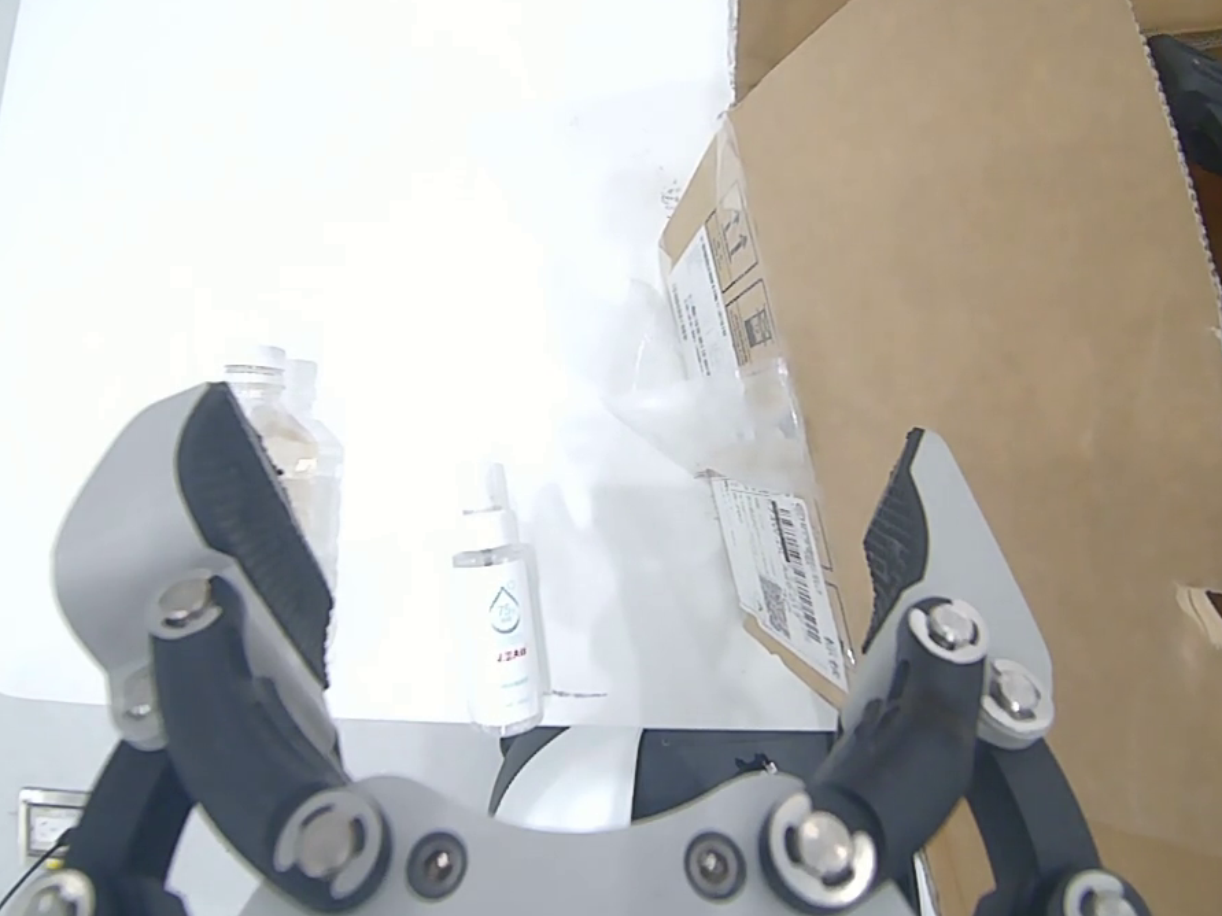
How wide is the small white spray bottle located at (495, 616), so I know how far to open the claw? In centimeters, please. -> 4.3 centimeters
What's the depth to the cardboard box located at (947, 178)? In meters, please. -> 0.173 meters
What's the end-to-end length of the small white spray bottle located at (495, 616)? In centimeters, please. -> 14.0 centimeters
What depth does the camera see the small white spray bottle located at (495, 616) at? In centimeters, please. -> 33.6 centimeters
